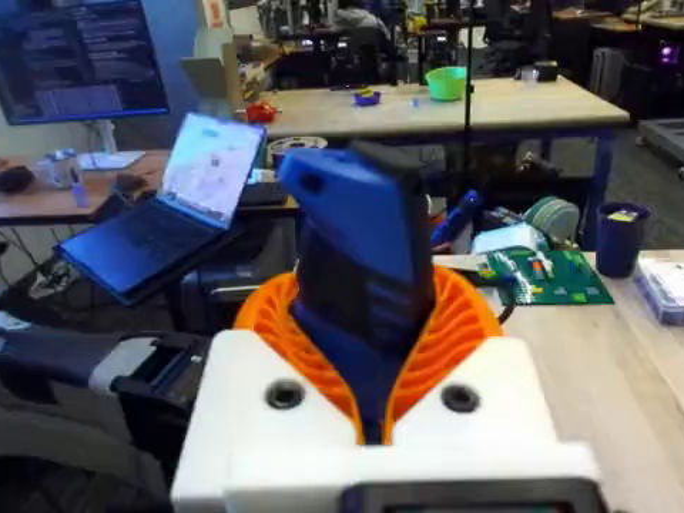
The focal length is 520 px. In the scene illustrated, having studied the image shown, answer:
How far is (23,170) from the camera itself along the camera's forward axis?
5.702 ft

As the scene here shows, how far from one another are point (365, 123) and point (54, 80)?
1.167 metres

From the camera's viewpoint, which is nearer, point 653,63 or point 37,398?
point 37,398

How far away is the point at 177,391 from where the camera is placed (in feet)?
1.181

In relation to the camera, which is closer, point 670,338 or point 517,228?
point 670,338

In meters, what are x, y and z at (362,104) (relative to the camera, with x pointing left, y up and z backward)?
(-0.102, 0.741, -2.526)

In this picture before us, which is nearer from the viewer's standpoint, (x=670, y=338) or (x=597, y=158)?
(x=670, y=338)

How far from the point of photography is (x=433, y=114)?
228.0 centimetres

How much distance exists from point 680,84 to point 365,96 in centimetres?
339.6

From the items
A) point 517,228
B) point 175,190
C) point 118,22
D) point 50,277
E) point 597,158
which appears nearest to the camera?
point 517,228

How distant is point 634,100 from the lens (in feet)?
14.503

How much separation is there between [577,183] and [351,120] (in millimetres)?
1008

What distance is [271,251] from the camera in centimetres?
163.5

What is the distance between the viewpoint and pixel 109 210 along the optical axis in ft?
4.966

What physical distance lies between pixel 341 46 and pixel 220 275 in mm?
1936

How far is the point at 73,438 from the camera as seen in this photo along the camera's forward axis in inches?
15.94

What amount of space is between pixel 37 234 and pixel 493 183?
230.3 cm

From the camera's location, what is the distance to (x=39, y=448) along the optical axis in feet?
1.381

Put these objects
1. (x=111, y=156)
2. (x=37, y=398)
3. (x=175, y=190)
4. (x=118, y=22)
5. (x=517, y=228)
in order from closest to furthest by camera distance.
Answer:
(x=37, y=398), (x=517, y=228), (x=175, y=190), (x=118, y=22), (x=111, y=156)

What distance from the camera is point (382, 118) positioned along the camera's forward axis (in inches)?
90.32

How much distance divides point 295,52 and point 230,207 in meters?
3.616

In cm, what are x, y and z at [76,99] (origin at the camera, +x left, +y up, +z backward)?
(90.6, 53.9, -179.7)

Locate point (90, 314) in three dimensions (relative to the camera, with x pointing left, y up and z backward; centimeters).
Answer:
(115.9, -26.6, -244.3)
